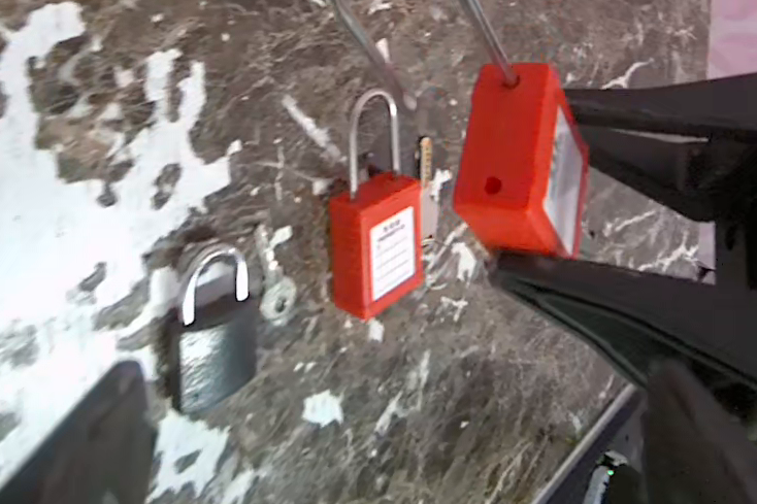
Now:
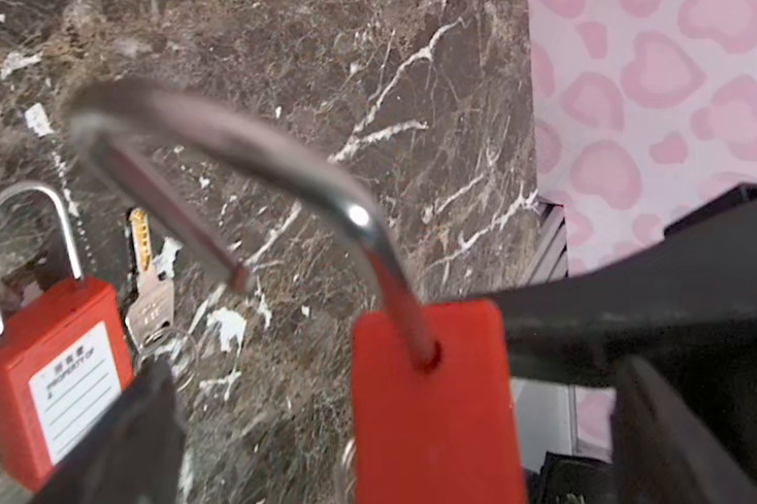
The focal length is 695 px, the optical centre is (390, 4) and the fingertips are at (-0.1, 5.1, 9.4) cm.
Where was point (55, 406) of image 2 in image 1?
[380, 256]
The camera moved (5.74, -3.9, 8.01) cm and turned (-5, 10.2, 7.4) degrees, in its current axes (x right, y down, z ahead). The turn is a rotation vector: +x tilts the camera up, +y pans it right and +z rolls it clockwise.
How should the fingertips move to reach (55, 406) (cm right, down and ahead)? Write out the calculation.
Match in image 1: (380, 256)
Lens distortion: small
Corrected for the turn = (380, 256) rotated by (5, -10.2, -7.4) degrees = (285, 200)
Shift in x = 285 - 55 = 230 px
Pixels from centre = 285 - 390 = -105 px
Depth = (focal length * move right - pixels from centre * move ahead) / shift = (695 * 5.74 - (-105) * 8.01) / 230 = (3989.3 - (-841.05)) / 230 = 4830.35 / 230 = 21.0 cm
Right of the camera ~ -10.1 cm
Down from the camera ~ 11.4 cm
Offset = (right, down, depth) - fingertips = (-10.1, 11.4, 21.0) - (-0.1, 5.1, 9.4) = (-10.0, 6.3, 11.6) cm
If I closed now, would that point be between the fingertips? no
